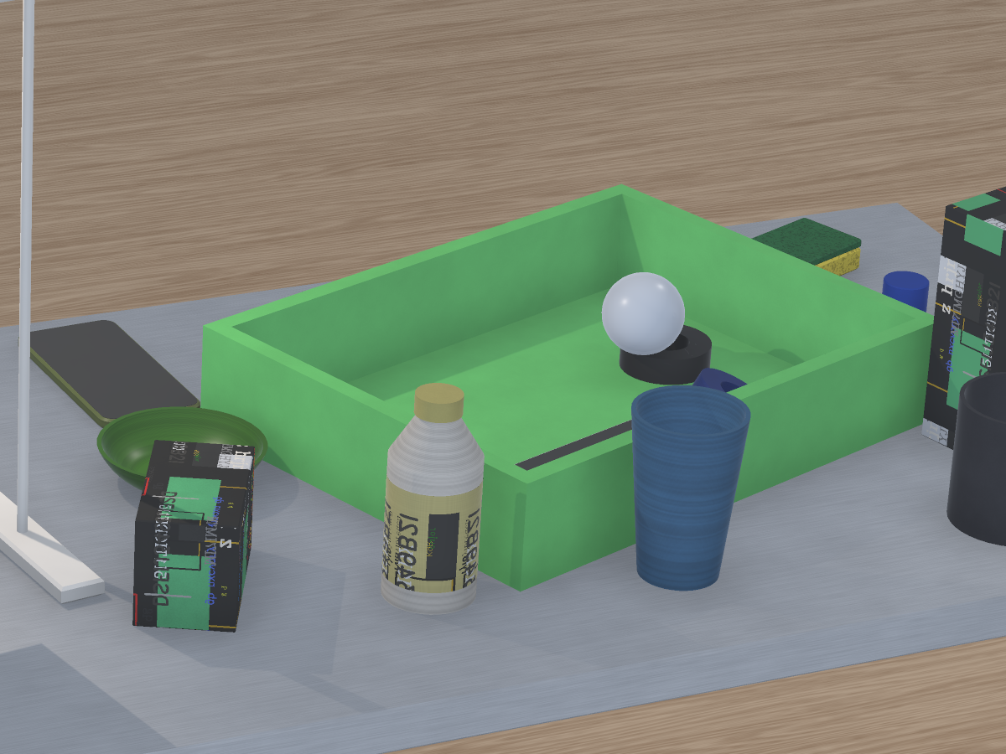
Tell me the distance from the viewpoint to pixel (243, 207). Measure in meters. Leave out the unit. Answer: 5.08
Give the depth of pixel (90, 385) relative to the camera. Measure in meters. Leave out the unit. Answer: 2.99
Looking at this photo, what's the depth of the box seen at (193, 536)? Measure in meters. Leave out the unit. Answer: 2.68
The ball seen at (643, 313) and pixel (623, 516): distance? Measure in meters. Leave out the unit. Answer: 0.24
